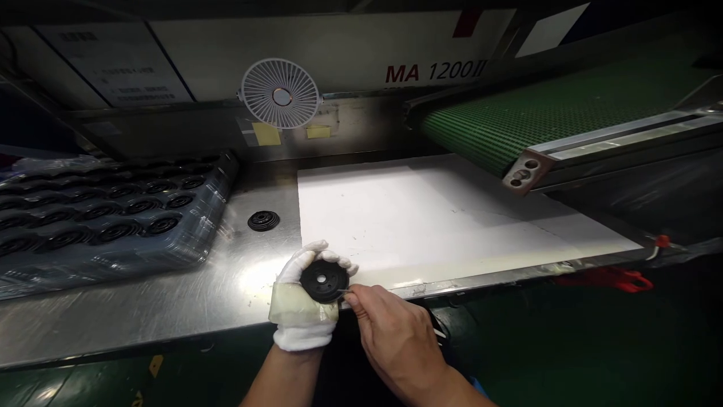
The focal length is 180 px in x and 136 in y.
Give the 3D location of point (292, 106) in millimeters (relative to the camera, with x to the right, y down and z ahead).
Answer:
(-152, -280, 368)

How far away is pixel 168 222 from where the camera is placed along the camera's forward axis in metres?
0.265

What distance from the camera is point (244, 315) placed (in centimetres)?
22.5

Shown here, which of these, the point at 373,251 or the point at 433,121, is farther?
the point at 433,121

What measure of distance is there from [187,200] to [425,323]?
0.467 meters

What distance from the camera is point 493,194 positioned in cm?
48.7

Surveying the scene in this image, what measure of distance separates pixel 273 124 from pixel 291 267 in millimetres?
386

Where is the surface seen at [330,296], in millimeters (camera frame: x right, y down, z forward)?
(-39, 153, 222)

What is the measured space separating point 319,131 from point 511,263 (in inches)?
23.45

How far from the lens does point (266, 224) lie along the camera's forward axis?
1.112ft

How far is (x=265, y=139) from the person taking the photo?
0.503 metres

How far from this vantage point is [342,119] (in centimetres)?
52.7

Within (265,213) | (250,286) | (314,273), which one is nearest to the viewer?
(314,273)

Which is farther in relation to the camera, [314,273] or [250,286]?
[250,286]

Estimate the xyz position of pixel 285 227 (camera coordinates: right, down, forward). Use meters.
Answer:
(-0.158, 0.065, 0.353)

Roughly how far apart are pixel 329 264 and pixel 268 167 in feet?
2.208

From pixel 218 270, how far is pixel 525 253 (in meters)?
0.517

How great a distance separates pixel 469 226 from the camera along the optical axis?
39.4 cm

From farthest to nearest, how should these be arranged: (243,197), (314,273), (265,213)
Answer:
(243,197), (265,213), (314,273)

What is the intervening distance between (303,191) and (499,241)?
42.4 centimetres

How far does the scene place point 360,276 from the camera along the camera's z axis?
0.937ft

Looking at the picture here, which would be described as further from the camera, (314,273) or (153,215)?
(153,215)

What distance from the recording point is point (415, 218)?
39.6cm
